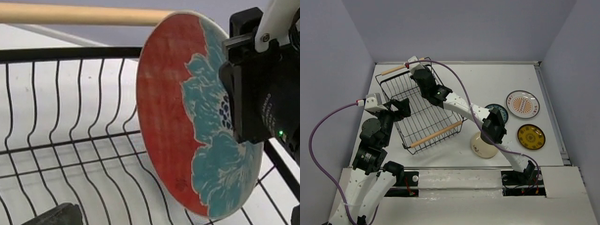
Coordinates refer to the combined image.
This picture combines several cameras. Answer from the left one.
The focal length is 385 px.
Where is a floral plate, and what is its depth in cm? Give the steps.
Position in the image: (190, 115)
Endpoints: (163, 21), (227, 216)
Size in the image = √((227 - 163)² + (216 - 21)²) = 205 px
Actual size ≈ 20.7 cm
Depth = focal length × actual size / size in the image = 385 × 20.7 / 205 = 38.9 cm
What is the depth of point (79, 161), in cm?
50.9
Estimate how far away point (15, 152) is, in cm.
48.1
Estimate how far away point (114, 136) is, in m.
0.556
